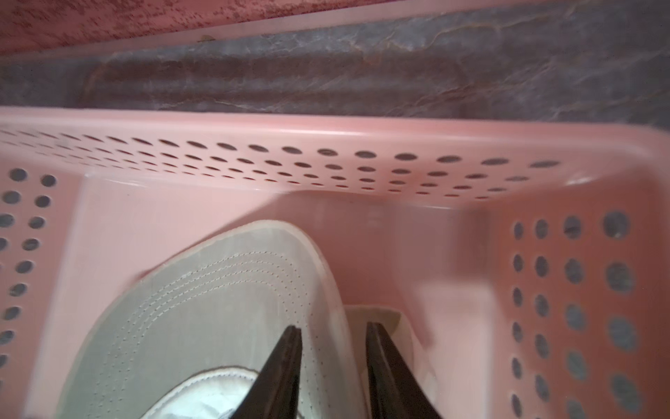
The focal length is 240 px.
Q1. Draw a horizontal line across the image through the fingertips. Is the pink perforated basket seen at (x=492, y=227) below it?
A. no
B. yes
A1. A. no

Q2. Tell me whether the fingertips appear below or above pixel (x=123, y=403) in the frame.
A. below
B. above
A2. B. above

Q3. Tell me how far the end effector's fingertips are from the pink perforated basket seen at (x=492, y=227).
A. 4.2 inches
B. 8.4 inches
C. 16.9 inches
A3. A. 4.2 inches

